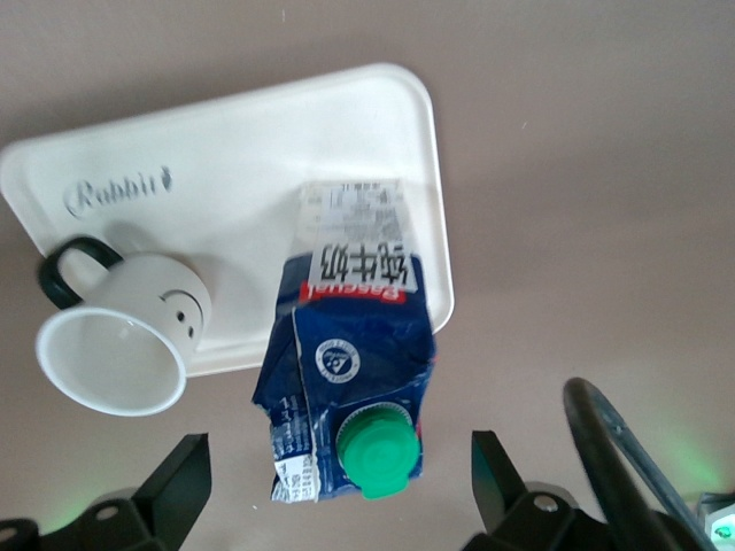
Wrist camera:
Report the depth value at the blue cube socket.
I'd need a view that shows the blue cube socket, and this one doesn't.

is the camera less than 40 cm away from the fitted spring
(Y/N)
The camera can't see the fitted spring from here.

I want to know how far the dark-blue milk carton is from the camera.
16.9 cm.

